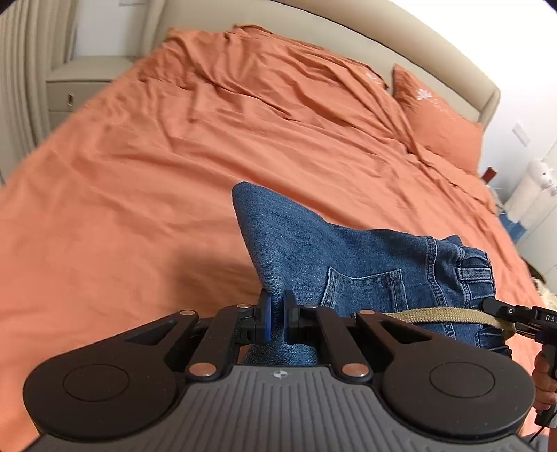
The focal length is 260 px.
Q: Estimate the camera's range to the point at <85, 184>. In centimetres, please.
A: 30.7 centimetres
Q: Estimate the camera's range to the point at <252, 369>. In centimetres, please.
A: 6.1 centimetres
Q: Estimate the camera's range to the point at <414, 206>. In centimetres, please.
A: 62.2 centimetres
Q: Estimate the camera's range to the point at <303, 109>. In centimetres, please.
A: 72.6 centimetres
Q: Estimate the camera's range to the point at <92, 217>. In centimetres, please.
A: 28.7 centimetres
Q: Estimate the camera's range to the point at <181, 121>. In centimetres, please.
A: 50.9 centimetres
